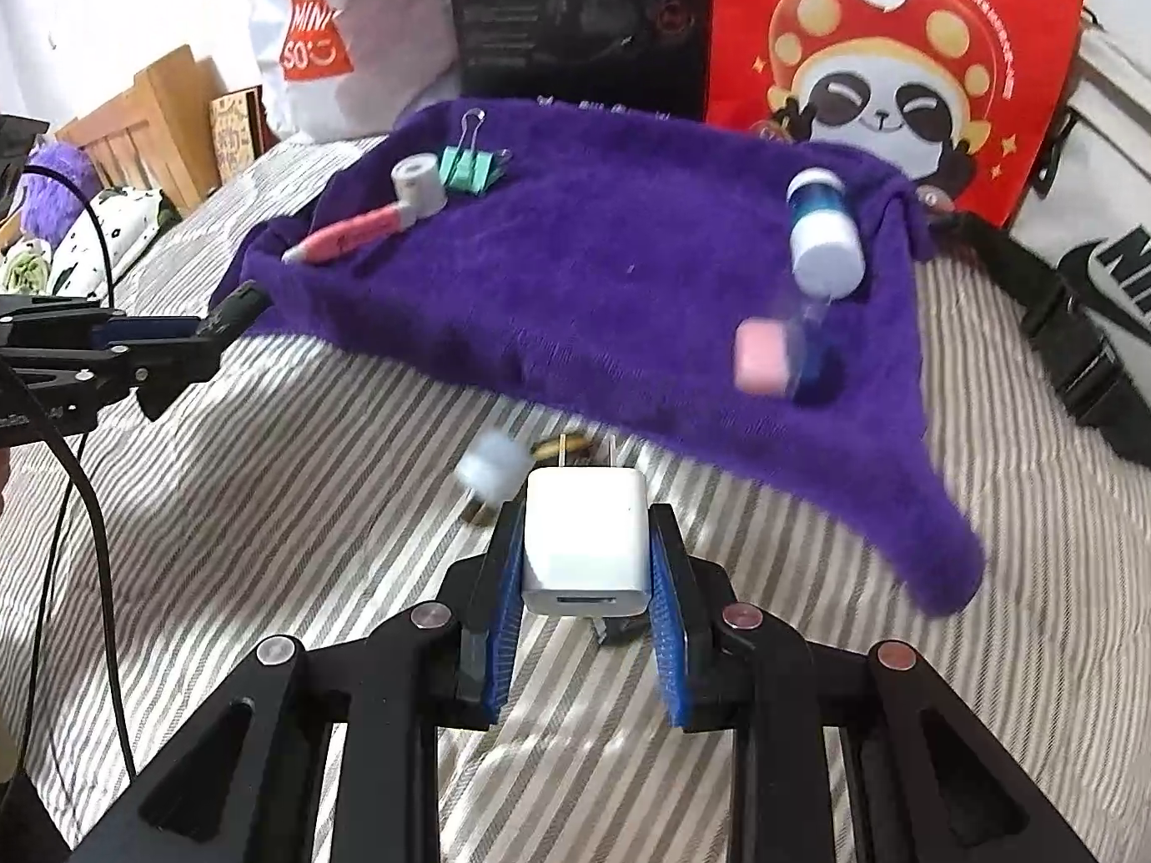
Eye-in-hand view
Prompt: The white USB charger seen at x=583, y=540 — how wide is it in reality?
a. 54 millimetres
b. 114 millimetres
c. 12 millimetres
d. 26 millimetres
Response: d. 26 millimetres

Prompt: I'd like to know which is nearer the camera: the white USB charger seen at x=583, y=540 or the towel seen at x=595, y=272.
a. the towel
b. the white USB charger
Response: b. the white USB charger

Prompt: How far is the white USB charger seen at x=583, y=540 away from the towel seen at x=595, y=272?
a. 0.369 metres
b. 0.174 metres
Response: b. 0.174 metres

